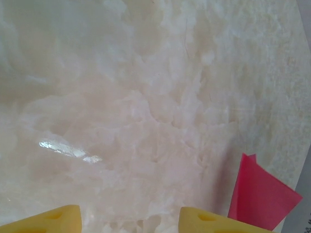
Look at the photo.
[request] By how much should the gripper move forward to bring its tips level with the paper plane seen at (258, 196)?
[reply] roughly 0.160 metres
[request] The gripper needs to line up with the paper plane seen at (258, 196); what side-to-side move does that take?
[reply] 0.172 metres to the right
